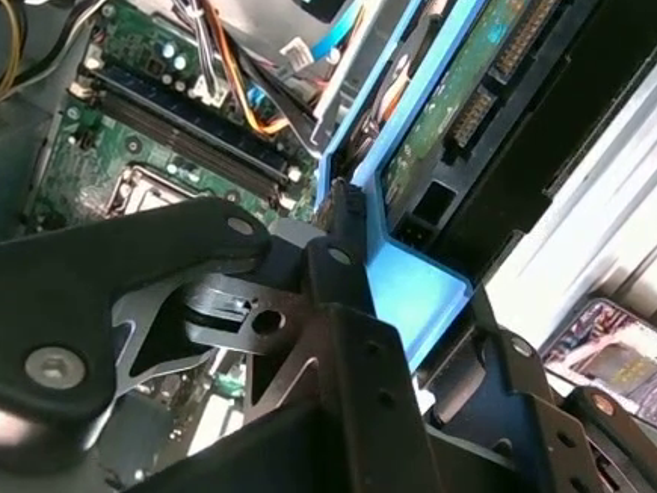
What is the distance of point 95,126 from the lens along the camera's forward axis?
1.358ft

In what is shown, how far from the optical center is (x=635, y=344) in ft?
1.504

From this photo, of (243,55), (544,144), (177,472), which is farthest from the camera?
(243,55)

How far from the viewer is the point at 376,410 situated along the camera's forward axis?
3.01 inches

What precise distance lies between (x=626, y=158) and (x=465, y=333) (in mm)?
345

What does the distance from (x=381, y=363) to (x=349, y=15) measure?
0.282m

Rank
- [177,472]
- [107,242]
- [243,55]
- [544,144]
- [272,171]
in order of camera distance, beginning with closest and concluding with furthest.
[177,472], [107,242], [544,144], [243,55], [272,171]

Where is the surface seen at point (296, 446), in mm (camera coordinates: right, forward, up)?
(-4, 74, -25)

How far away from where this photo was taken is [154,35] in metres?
0.391

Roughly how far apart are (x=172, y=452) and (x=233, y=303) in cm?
35.9

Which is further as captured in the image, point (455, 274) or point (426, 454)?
point (455, 274)

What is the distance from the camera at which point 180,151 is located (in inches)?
16.22

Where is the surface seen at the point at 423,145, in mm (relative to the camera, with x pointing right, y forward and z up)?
(22, 140, 23)

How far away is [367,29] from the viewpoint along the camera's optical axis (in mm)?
256

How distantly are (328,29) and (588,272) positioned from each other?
260 mm

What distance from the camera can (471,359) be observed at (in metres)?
0.122

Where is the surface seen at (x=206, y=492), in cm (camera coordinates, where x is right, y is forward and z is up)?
(-1.3, 6.3, -2.6)

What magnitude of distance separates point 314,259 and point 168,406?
0.389 m

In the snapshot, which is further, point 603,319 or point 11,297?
point 603,319

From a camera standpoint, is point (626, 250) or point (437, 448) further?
point (626, 250)

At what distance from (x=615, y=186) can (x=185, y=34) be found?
31.1 cm

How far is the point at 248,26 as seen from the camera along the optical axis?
15.78 inches

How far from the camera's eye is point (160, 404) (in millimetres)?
462
